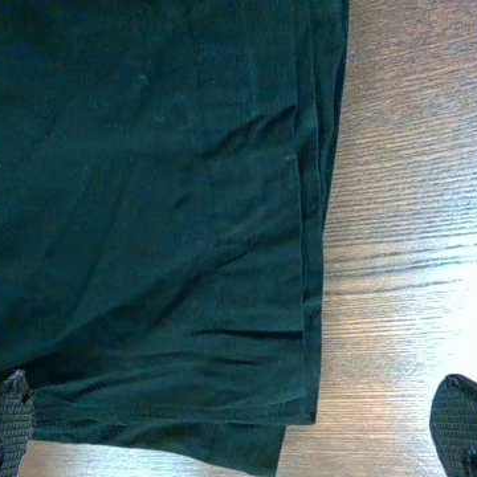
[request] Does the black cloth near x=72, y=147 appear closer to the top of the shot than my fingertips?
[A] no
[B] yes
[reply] [B]
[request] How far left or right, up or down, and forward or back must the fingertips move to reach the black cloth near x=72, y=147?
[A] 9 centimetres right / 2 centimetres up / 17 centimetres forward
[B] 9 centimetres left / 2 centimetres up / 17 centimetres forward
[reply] [B]
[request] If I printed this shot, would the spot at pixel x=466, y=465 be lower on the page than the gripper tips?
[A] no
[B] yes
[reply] [B]
